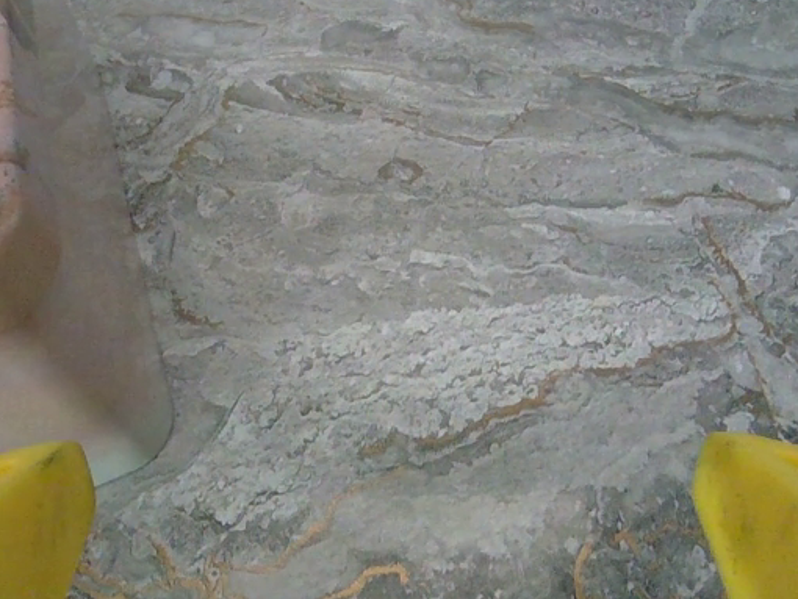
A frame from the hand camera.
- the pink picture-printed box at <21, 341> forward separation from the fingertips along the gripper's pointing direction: 10 mm.
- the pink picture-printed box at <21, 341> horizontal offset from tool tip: 58 mm to the left.
